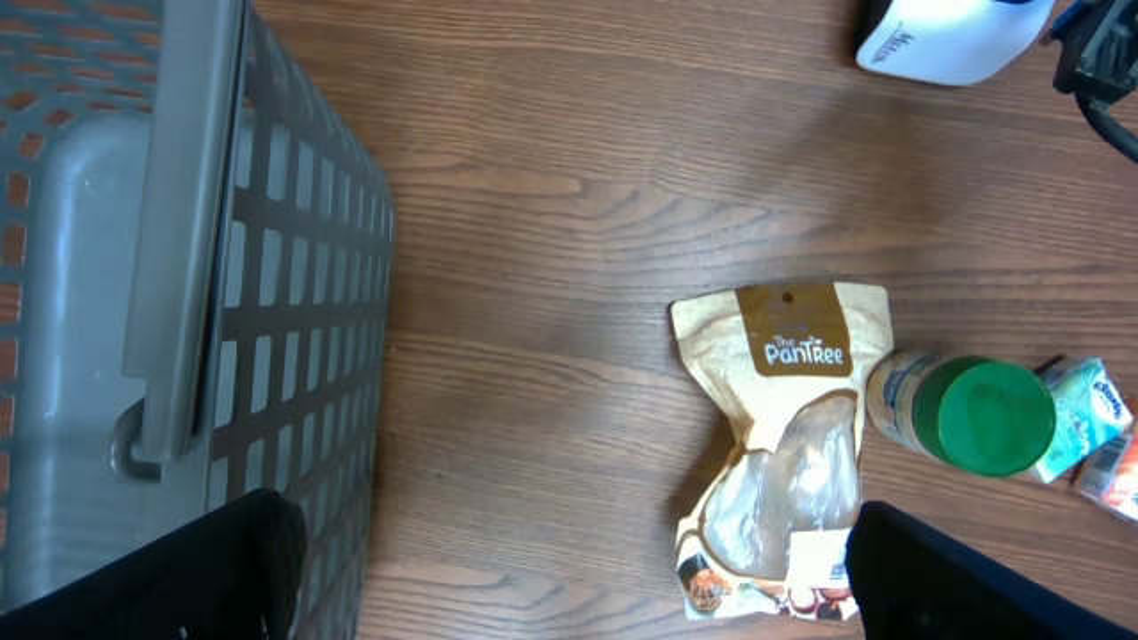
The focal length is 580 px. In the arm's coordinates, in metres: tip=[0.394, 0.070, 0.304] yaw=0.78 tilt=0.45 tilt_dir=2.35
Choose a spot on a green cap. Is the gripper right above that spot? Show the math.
Green cap: pixel (985, 406)
Going straight down, the gripper lands at: (569, 366)
Gap right in the image ≈ 0.233 m
Gap up in the image ≈ -0.013 m
Image right, in the arm's axes = (cos(yaw), sin(yaw)) = (cos(0.78), sin(0.78)) = (0.711, 0.703)
Image up, in the arm's axes = (-sin(yaw), cos(yaw)) = (-0.703, 0.711)
Move = gap right · image right + gap up · image up = 0.233 · (0.711, 0.703) + (-0.013) · (-0.703, 0.711) = (0.175, 0.155) m
Goal = tip + move = (0.394, 0.070) + (0.175, 0.155) = (0.569, 0.225) m
Distance to move = √(0.175² + 0.155²) = 0.234 m
Lined up (within 0.02 m)? 0.234 ≥ 0.02, so no
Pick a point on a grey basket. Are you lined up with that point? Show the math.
Grey basket: pixel (200, 219)
Going straight down, the gripper lands at: (569, 366)
Gap right in the image ≈ -0.090 m
Gap up in the image ≈ 0.058 m
Image right, in the arm's axes = (cos(yaw), sin(yaw)) = (cos(0.78), sin(0.78)) = (0.711, 0.703)
Image up, in the arm's axes = (-sin(yaw), cos(yaw)) = (-0.703, 0.711)
Move = gap right · image right + gap up · image up = -0.090 · (0.711, 0.703) + 0.058 · (-0.703, 0.711) = (-0.105, -0.022) m
Goal = tip + move = (0.394, 0.070) + (-0.105, -0.022) = (0.289, 0.048) m
Distance to move = √((-0.105)² + (-0.022)²) = 0.107 m
Lined up (within 0.02 m)? 0.107 ≥ 0.02, so no
